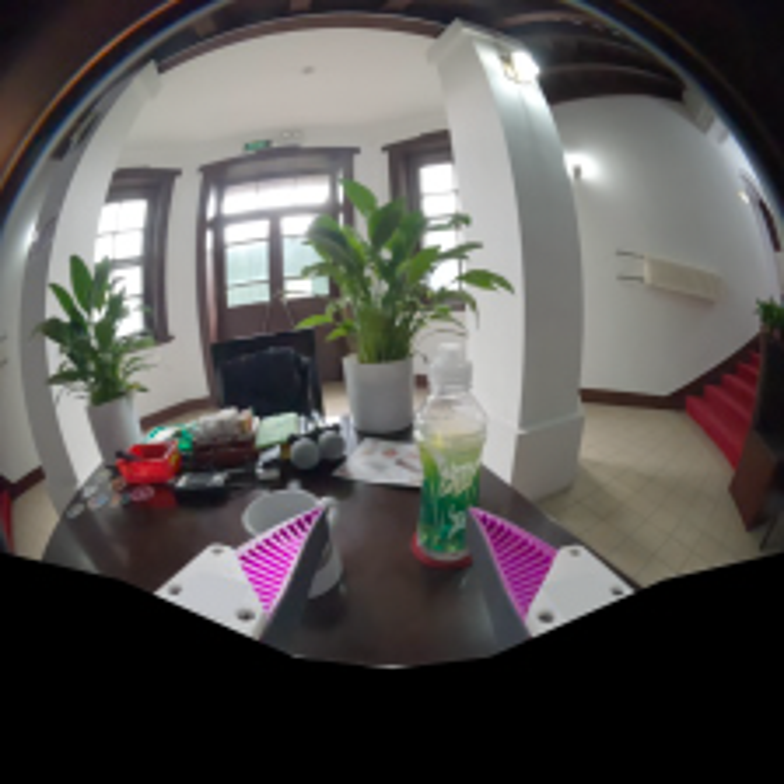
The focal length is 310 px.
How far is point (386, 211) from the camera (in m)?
0.483
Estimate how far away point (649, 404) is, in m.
2.246
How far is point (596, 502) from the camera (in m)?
1.238
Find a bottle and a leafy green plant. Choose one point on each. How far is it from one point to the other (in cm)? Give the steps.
Bottle: at (449, 432), depth ≈ 24.6 cm
Leafy green plant: at (386, 299), depth ≈ 61.6 cm
Offset across the image ≈ 23.1 cm
Depth offset = 61.6 − 24.6 = 37.0 cm
Total distance = √(offset across the image² + depth offset²) = √(23.1² + 37.0²) = 43.6 cm
